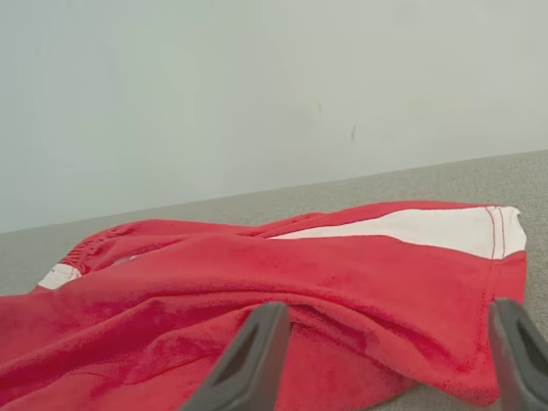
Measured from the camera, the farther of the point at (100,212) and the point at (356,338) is the point at (100,212).
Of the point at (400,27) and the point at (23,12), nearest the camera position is the point at (400,27).
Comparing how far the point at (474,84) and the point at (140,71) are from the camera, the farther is the point at (140,71).
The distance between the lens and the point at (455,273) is 22 centimetres.
